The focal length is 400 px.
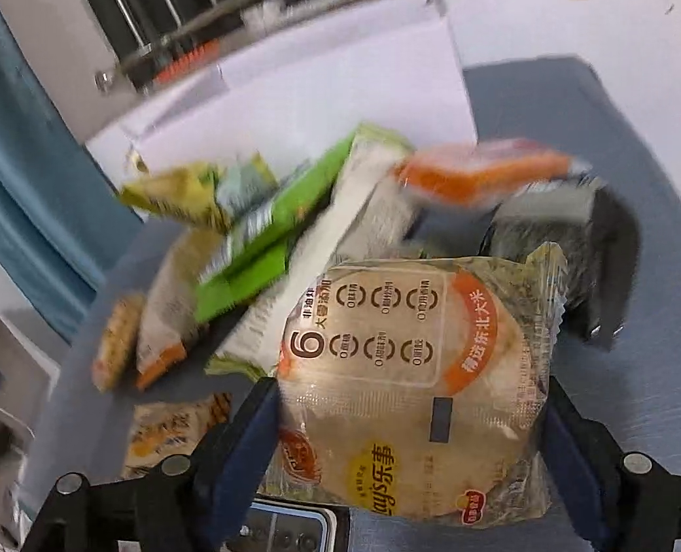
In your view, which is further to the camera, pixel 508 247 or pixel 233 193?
pixel 233 193

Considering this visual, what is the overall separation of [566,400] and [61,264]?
876mm

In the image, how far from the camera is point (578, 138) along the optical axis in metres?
0.274

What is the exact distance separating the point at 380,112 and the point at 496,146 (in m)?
0.090

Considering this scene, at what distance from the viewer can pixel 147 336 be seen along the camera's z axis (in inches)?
10.18

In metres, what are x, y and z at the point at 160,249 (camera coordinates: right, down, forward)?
(-0.203, -0.029, 0.421)

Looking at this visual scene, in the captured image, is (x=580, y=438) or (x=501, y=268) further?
(x=501, y=268)

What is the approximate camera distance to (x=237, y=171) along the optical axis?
0.813 feet

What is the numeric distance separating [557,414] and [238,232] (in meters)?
0.174

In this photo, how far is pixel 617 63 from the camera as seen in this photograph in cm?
38.4

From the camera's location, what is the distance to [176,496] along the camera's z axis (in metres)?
0.067

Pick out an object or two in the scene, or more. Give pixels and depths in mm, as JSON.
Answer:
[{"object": "matt blue cloth-covered counter", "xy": [660, 350], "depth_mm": 147}]

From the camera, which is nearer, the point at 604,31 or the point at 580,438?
the point at 580,438

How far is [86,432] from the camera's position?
0.272 m

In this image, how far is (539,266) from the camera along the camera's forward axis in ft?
0.361

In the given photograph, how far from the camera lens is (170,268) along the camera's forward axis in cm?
28.2

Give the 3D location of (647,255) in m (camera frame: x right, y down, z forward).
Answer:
(0.176, -0.013, 0.183)

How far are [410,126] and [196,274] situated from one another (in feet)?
0.624
